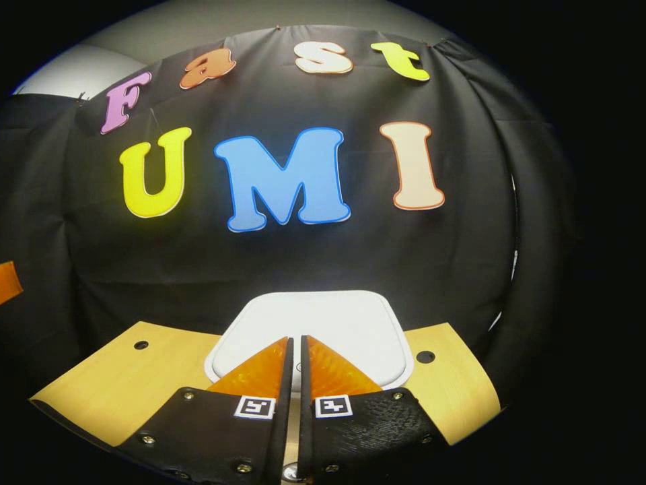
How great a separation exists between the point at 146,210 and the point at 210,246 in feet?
0.811

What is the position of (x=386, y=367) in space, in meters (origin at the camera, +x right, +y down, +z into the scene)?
(0.059, 0.122, 0.153)

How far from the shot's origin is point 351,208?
54.6 cm

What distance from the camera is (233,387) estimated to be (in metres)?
0.073

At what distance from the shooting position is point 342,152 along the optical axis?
20.10 inches

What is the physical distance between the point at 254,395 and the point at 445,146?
28.25 inches

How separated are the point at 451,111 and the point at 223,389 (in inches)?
32.99

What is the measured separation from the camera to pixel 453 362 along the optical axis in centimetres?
40.2

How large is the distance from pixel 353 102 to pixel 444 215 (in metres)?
0.445

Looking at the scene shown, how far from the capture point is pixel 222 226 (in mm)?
536

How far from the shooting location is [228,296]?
0.582 metres

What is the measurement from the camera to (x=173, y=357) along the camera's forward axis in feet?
1.307

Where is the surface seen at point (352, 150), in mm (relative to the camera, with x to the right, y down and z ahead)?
(81, -270, 510)

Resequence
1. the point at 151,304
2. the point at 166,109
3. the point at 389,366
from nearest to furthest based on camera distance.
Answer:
the point at 389,366 → the point at 166,109 → the point at 151,304

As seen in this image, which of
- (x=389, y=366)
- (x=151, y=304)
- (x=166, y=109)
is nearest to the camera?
(x=389, y=366)

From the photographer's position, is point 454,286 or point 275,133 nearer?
point 275,133

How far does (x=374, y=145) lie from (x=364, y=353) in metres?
0.537

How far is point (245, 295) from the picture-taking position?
1.915 ft

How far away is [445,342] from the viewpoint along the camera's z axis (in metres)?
0.489

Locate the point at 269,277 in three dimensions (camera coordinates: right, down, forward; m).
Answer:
(-0.148, 0.112, 0.577)

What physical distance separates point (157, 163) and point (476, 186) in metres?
0.973

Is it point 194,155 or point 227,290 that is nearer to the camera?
point 194,155

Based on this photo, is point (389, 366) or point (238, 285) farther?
point (238, 285)
